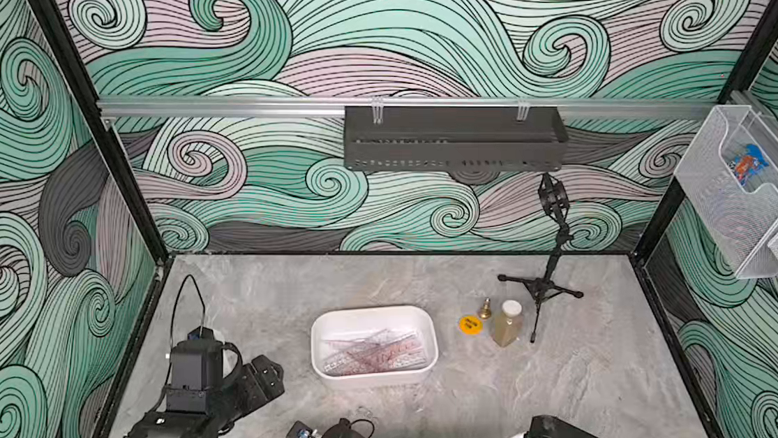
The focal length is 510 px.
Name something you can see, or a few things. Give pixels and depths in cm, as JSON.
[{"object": "pink straight ruler", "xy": [407, 353], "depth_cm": 104.4}, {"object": "clear jar with liquid", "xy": [508, 322], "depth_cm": 100.5}, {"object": "yellow round lid", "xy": [468, 324], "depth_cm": 110.0}]
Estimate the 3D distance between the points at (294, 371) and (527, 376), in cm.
47.1
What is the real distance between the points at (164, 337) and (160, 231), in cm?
29.0
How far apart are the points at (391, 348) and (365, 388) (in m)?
0.10
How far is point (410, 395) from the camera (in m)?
0.99
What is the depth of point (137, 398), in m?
0.98
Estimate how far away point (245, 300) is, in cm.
116.4
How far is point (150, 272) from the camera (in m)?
1.25
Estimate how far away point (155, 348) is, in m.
1.06
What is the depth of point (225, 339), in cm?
107.8
